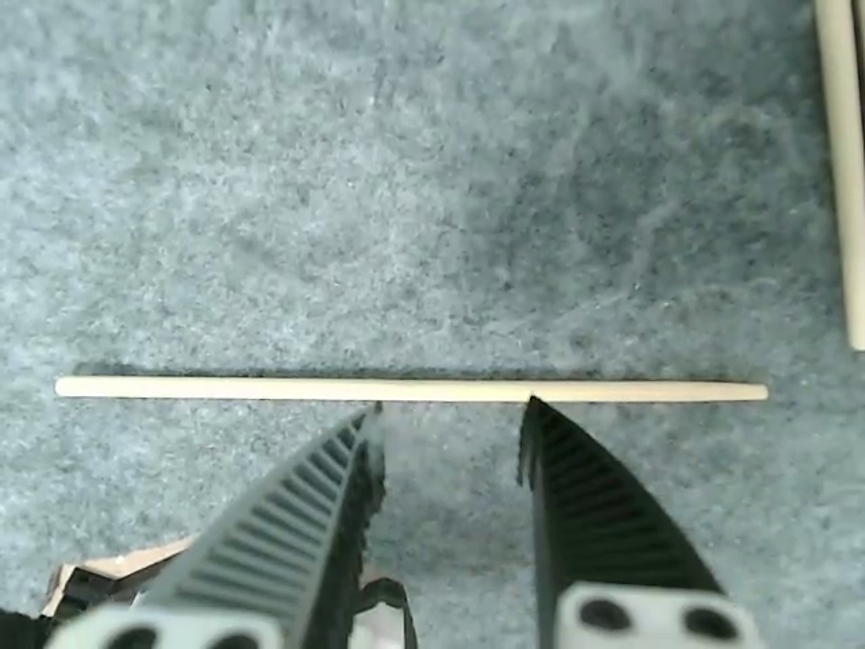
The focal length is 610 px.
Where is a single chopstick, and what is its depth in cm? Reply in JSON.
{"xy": [407, 391], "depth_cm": 17.1}
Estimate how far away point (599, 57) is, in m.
0.129
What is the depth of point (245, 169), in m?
0.142
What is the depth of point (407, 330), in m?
0.164
